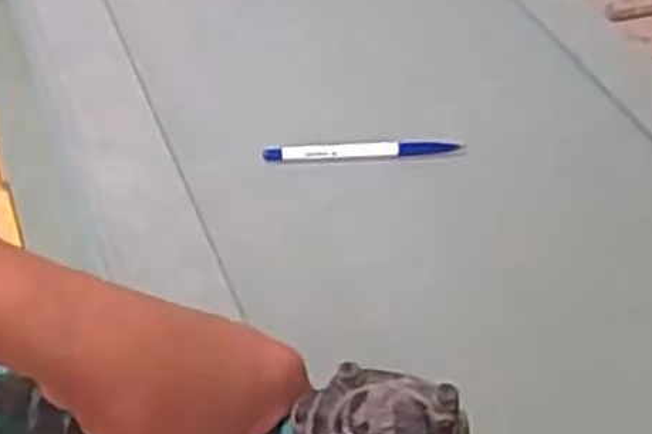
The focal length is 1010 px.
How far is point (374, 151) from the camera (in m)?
0.750
